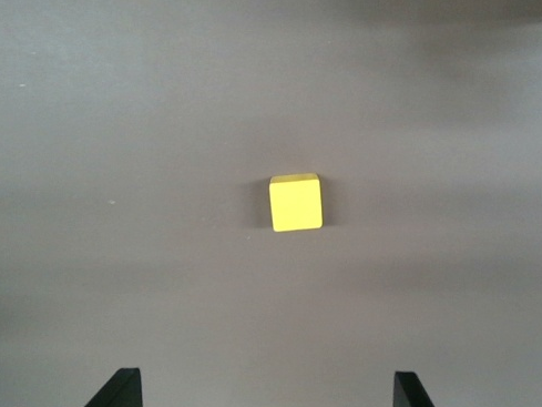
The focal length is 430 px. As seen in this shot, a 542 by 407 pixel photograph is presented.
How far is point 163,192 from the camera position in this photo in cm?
47.9

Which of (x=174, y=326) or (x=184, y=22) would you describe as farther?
(x=174, y=326)

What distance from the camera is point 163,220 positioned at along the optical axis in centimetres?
48.6

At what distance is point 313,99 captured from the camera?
1.475 feet

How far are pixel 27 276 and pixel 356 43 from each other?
44.8 cm

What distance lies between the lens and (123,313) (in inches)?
20.23

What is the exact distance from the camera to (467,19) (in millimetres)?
425

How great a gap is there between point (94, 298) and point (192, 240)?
0.457ft

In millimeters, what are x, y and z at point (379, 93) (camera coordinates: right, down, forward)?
(113, -114, 446)

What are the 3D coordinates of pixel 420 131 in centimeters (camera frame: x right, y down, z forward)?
(16.0, -7.7, 45.2)

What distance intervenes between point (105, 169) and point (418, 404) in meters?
0.430

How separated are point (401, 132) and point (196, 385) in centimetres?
39.1

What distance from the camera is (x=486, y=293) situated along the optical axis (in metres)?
0.490

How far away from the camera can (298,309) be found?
0.504 metres

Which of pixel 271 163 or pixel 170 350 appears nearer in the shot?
pixel 271 163

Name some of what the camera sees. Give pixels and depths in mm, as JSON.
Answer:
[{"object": "block", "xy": [297, 203], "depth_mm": 425}]

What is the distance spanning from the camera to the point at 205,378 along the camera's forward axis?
0.531 meters

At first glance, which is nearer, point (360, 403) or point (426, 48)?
point (426, 48)
